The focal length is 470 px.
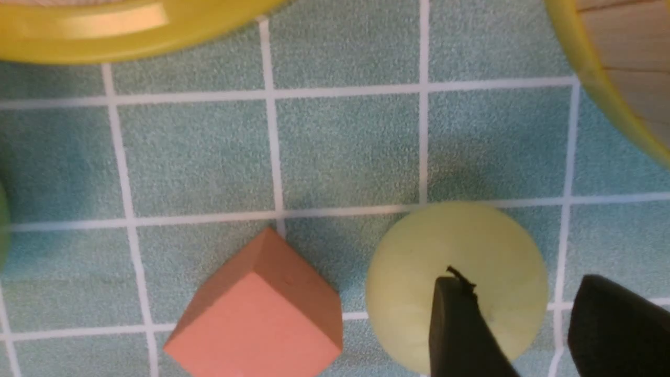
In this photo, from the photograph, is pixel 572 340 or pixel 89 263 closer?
pixel 572 340

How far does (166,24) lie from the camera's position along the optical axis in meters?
0.124

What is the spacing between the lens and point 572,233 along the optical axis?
165mm

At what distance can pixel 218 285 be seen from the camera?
0.141 meters

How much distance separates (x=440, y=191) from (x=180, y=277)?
0.303 ft

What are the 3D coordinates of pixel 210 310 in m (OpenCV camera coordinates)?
(-0.034, 0.031, 0.126)

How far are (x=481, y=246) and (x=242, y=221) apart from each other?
0.250ft

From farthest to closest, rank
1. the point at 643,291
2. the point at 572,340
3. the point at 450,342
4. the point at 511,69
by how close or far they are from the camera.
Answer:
1. the point at 643,291
2. the point at 511,69
3. the point at 572,340
4. the point at 450,342

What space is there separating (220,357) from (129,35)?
8.9 centimetres

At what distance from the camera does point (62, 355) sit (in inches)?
6.51

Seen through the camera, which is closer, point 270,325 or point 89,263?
point 270,325

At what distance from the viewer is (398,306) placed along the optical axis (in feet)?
0.431

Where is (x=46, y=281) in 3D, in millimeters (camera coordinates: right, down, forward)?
(-97, 29, 158)

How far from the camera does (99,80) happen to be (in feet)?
0.470

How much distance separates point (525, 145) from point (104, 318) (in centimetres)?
15.4

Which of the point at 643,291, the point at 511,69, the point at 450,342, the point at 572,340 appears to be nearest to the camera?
the point at 450,342

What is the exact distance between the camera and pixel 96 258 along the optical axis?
15.7cm

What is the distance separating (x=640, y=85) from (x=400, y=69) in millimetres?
65

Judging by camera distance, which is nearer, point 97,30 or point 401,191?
point 97,30

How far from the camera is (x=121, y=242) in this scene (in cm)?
15.6

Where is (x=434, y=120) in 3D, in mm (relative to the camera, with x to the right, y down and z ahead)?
(31, -24, 152)

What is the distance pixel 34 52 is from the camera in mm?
124

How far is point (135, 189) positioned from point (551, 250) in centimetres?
14.2
